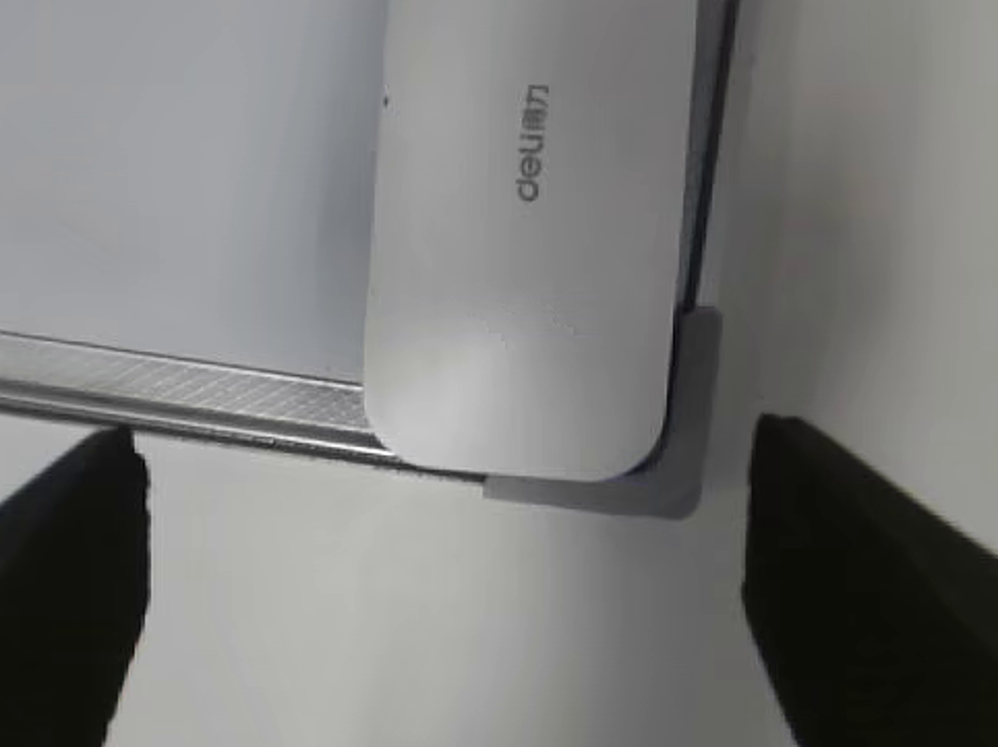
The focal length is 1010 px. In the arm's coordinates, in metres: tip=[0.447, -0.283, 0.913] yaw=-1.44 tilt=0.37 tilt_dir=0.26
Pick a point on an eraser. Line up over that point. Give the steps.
Eraser: at (533, 154)
Where the gripper would land: (458, 371)
Offset right in the picture ≈ 0.016 m
Offset up in the picture ≈ 0.047 m
Picture right, in the arm's axes = (cos(yaw), sin(yaw)) = (cos(-1.44), sin(-1.44)) = (0.130, -0.991)
Picture up, in the arm's axes = (-sin(yaw), cos(yaw)) = (0.991, 0.130)
Move = offset right · picture right + offset up · picture up = 0.016 · (0.130, -0.991) + 0.047 · (0.991, 0.130) = (0.049, -0.010) m
New position = tip + move = (0.447, -0.283) + (0.049, -0.010) = (0.496, -0.293) m
Length of the move = √(0.049² + (-0.010)²) = 0.050 m
Lined up before moving (within 0.02 m)? 0.050 ≥ 0.02, so no
